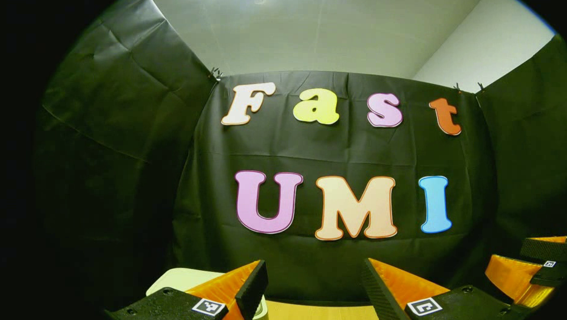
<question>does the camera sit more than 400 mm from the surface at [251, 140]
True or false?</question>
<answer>true</answer>
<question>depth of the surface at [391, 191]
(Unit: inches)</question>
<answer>Roughly 26.2 in from the viewpoint.</answer>
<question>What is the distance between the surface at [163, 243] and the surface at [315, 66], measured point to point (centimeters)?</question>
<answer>roughly 237.5 cm</answer>
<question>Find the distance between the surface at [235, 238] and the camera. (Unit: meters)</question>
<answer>Maybe 0.762 m.</answer>
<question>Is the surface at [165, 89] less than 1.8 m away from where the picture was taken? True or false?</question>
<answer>true</answer>
